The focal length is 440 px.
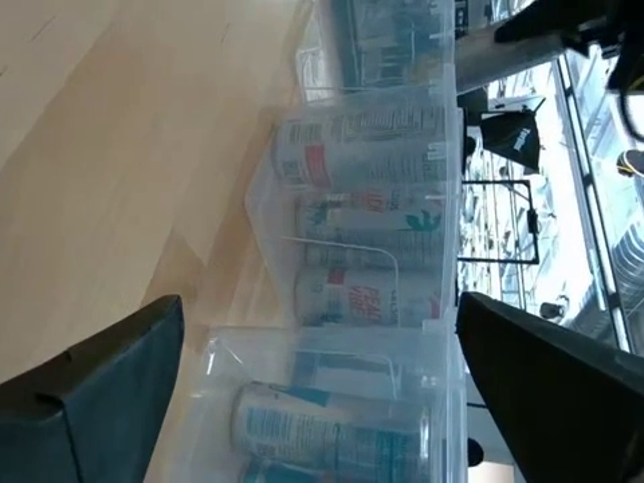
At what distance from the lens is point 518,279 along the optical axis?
12.432 ft

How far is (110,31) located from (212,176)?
0.345ft

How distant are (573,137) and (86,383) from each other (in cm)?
438.3

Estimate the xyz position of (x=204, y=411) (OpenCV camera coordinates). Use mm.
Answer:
(-68, 98, 244)

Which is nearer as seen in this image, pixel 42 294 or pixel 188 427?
pixel 42 294

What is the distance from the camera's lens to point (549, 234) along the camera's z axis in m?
3.820

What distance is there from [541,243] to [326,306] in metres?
3.873

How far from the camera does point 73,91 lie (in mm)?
155

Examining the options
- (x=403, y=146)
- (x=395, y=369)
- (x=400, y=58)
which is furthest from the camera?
(x=400, y=58)

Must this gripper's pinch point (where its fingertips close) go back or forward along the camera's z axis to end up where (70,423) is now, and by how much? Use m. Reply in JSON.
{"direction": "back", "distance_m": 0.055}

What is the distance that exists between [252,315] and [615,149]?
4.172 m

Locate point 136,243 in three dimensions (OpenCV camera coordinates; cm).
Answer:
(-8.6, 0.1, 19.3)

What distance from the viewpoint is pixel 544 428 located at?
0.083 metres

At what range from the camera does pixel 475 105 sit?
125.82 inches

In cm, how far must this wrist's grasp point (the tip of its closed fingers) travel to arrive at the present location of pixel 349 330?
14.3

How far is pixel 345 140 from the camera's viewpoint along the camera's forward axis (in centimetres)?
34.1

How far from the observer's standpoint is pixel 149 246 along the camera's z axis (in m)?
0.204

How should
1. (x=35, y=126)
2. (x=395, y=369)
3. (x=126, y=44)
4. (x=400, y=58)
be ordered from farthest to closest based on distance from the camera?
(x=400, y=58), (x=395, y=369), (x=126, y=44), (x=35, y=126)

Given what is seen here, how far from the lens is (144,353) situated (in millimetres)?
78

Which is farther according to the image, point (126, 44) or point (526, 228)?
point (526, 228)

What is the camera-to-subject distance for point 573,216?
378.1cm

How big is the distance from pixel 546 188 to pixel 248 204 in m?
4.046

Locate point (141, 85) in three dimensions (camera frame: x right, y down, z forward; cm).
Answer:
(-8.4, -7.3, 19.5)

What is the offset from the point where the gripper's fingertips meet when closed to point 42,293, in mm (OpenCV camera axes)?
(-96, -1, 33)

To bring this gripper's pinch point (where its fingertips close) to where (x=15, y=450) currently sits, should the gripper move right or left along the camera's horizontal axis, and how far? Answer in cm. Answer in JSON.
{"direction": "left", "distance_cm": 3.2}

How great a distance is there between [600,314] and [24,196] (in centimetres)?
431.7
